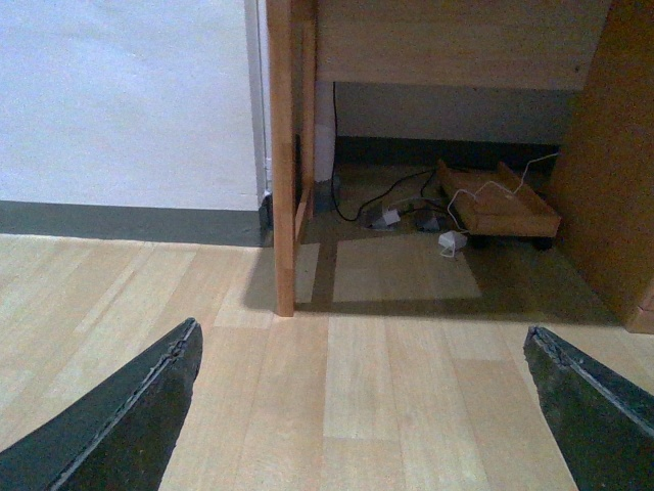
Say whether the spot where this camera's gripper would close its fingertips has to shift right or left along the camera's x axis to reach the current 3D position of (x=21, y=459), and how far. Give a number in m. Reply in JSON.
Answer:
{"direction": "left", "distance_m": 0.053}

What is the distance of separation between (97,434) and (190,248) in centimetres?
108.5

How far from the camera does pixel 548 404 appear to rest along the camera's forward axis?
8.9cm

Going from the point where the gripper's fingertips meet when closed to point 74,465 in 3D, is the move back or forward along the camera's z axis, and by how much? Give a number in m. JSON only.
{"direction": "back", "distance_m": 0.043}

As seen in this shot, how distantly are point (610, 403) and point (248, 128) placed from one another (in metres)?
1.033

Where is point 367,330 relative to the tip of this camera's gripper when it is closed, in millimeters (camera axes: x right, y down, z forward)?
(75, 141, 735)

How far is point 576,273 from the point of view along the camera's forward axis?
3.432 feet

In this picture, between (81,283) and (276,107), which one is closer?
(276,107)

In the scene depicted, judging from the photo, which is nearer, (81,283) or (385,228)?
(81,283)

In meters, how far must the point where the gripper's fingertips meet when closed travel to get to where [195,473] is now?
0.589

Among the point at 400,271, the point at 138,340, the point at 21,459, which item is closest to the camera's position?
the point at 21,459

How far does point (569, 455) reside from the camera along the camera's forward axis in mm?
86

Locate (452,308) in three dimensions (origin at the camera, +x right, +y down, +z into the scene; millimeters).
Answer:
(280, 127, 908)

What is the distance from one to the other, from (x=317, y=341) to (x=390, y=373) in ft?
0.517

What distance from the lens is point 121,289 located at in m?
0.933

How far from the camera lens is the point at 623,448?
7.2 centimetres

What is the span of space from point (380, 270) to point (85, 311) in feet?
2.210

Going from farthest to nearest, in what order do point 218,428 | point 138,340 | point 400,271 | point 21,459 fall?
point 400,271, point 138,340, point 218,428, point 21,459

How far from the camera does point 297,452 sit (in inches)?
23.82

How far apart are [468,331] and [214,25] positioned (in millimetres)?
852

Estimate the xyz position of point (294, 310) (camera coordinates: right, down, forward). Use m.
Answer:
(-0.069, 0.128, 0.886)

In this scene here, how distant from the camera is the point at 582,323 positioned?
876mm

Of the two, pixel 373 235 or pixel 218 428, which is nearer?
pixel 218 428

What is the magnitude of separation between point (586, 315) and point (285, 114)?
30.66 inches

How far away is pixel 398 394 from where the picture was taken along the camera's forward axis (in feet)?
2.302

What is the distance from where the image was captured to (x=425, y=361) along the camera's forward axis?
77.0cm

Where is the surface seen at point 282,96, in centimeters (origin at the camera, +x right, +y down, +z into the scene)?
(-7.0, -24.6, 64.7)
